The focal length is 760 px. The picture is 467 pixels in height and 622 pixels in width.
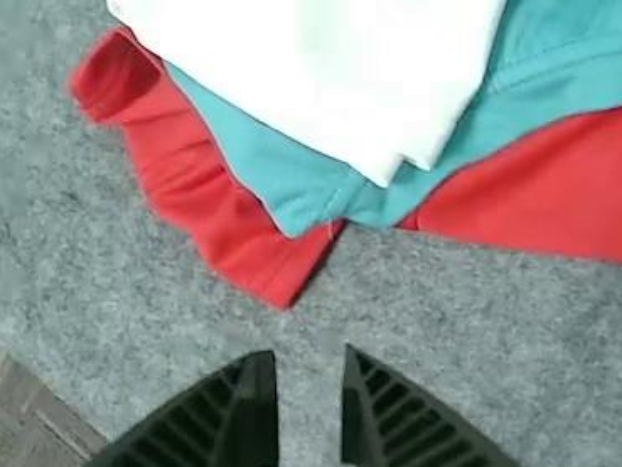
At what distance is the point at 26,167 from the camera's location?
36.1 cm

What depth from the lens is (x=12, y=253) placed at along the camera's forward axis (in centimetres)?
35.7

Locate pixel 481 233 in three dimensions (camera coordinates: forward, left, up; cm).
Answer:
(27.2, -6.1, 0.0)

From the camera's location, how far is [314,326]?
0.297m

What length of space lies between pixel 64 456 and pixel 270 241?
37.64 inches

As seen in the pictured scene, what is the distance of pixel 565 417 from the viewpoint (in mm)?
257

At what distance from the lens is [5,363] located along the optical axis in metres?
1.186

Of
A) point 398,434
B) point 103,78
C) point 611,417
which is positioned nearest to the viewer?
point 398,434

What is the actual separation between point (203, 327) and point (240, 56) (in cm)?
11.4

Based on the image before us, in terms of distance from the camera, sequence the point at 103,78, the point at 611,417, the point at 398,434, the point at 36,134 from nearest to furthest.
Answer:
1. the point at 398,434
2. the point at 611,417
3. the point at 103,78
4. the point at 36,134

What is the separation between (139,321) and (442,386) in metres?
0.134

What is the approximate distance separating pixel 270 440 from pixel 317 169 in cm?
15.0

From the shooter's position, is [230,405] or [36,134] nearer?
[230,405]

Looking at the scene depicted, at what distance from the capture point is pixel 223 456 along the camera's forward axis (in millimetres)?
106

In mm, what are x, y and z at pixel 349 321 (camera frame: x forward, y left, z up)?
(292, -15, -34)

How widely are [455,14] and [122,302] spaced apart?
183mm

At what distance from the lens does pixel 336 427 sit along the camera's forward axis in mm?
288

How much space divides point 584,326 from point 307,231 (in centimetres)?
10.0

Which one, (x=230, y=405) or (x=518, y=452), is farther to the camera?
(x=518, y=452)

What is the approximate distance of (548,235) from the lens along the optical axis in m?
0.265

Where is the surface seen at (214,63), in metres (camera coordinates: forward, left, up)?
(0.265, 0.033, 0.059)

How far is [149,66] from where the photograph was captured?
0.321m
